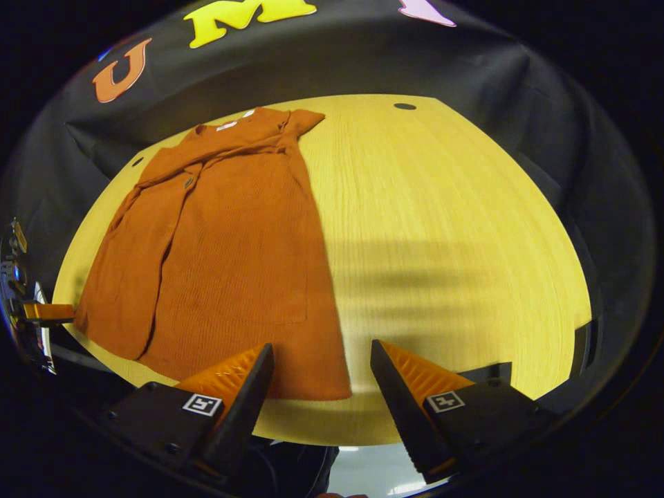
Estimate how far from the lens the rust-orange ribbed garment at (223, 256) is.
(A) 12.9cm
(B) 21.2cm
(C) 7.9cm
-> (B)
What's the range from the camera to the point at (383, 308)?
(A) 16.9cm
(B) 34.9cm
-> (A)
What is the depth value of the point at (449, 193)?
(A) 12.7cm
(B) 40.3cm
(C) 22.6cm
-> (C)
